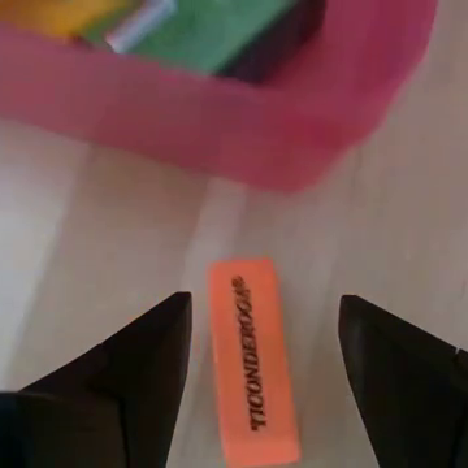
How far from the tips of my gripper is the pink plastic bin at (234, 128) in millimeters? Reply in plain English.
My estimate: 47 mm.
